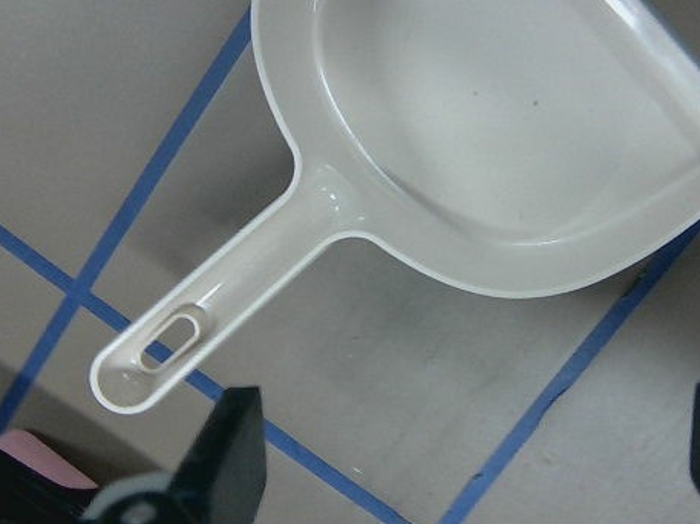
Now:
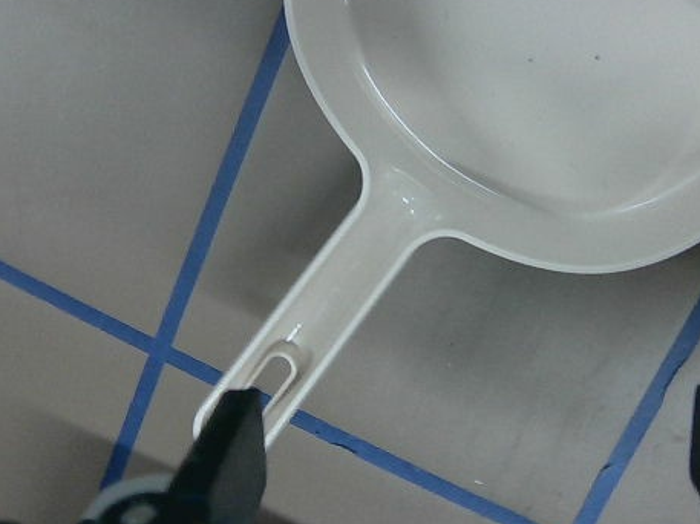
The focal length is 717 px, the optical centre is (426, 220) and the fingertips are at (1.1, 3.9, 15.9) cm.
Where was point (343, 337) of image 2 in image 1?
[248, 312]
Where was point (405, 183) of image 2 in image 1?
[335, 180]
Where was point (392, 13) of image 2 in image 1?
[357, 24]
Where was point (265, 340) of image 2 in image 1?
[176, 300]
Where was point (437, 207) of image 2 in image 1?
[361, 209]
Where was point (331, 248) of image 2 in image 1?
[254, 227]
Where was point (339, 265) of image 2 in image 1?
[260, 244]
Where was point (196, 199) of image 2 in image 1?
[141, 155]
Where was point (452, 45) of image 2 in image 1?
[406, 64]
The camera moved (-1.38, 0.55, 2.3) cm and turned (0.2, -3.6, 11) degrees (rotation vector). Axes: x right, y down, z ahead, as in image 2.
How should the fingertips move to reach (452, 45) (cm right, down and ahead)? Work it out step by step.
Same point in image 1: (406, 64)
Lens distortion: small
Without the rotation = (406, 64) rotated by (-0.2, 3.6, -11) degrees = (422, 69)
Parallax in x = 422 - 452 = -30 px
Pixels from centre = 422 - 426 = -4 px
Depth = (focal length * move right - pixels from centre * move ahead) / parallax = (717 * (-1.38) - (-4) * 2.3) / (-30) = (-989.46 - (-9.2)) / (-30) = -980.26 / (-30) = 32.7 cm
Right of the camera = (x - centre x) * depth / focal length = (452 - 426) * 32.7 / 717 = 1.2 cm
Down from the camera = (y - centre y) * depth / focal length = (45 - 220) * 32.7 / 717 = -8.0 cm
Offset = (right, down, depth) - fingertips = (1.2, -8.0, 32.7) - (1.1, 3.9, 15.9) = (0.1, -11.9, 16.8) cm
Between the fingers? no
